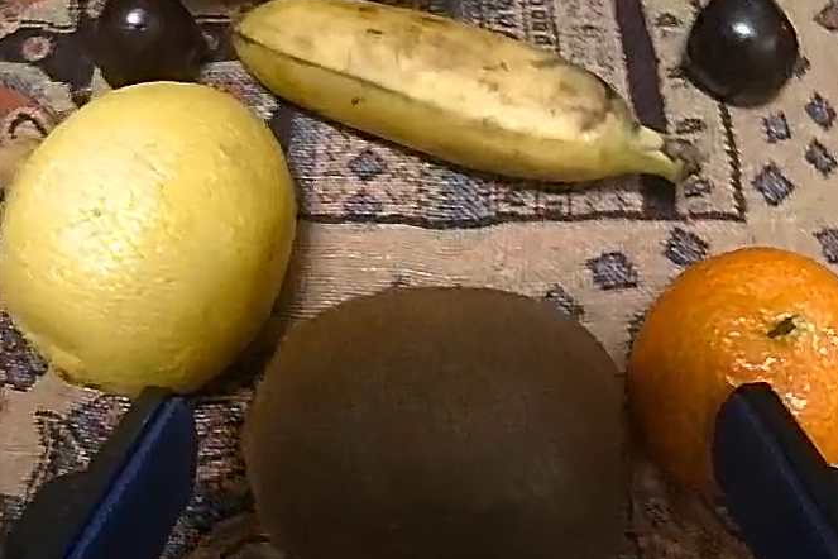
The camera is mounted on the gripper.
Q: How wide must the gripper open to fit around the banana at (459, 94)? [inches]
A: 1.1 inches
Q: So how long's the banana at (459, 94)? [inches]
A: 4.1 inches
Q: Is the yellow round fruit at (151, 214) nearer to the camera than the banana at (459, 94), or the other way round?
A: The yellow round fruit
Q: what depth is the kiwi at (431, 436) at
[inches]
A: 4.2 inches
